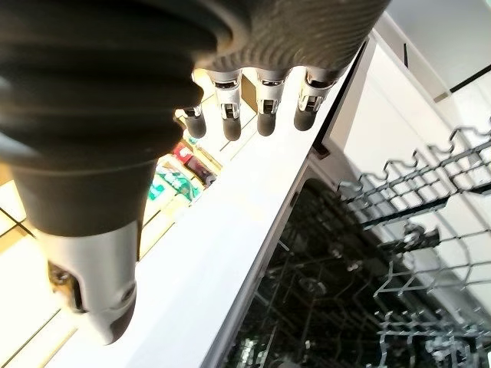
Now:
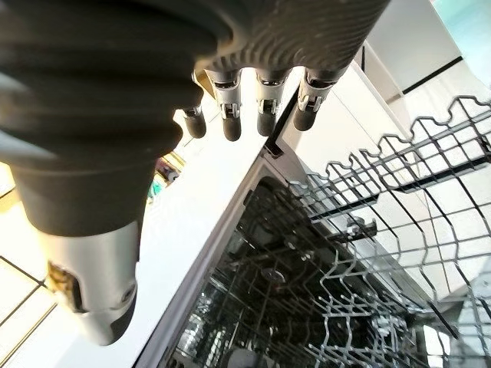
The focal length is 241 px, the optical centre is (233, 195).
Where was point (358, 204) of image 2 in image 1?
[422, 208]
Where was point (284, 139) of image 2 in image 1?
[331, 138]
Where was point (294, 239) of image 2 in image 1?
[340, 247]
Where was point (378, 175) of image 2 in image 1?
[448, 174]
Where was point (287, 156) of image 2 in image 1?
[334, 156]
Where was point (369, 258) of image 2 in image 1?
[430, 271]
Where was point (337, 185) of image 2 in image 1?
[396, 186]
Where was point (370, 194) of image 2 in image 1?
[436, 196]
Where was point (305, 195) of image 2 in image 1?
[357, 198]
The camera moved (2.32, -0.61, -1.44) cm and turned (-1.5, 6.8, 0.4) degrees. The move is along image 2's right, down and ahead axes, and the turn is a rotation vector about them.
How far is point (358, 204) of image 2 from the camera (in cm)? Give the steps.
Match in image 1: (422, 208)
Lens distortion: small
With the camera's turn undone = (422, 208) rotated by (1.5, -6.8, -0.4) degrees = (379, 200)
Disparity in x = 379 − 358 = 21 px
Pixels from centre = 379 − 233 = 146 px
Depth = (focal length × move right − pixels from centre × move ahead) / disparity = (241 × 2.32 − 146 × (-1.44)) / 21 = (559.12 − (-210.24)) / 21 = 769.36 / 21 = 36.6 cm
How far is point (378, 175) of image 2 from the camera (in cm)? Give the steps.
Match in image 1: (448, 174)
Lens distortion: small
With the camera's turn undone = (448, 174) rotated by (1.5, -6.8, -0.4) degrees = (402, 169)
Disparity in x = 402 − 378 = 24 px
Pixels from centre = 402 − 233 = 169 px
Depth = (focal length × move right − pixels from centre × move ahead) / disparity = (241 × 2.32 − 169 × (-1.44)) / 24 = (559.12 − (-243.36)) / 24 = 802.48 / 24 = 33.4 cm
